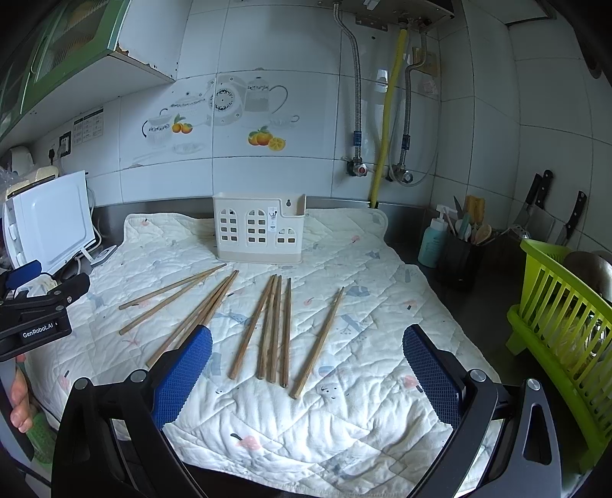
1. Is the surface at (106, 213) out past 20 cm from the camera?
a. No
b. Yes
b
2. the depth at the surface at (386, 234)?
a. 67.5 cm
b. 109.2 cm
a
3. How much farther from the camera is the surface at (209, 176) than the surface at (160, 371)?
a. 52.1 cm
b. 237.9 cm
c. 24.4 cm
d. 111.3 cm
a
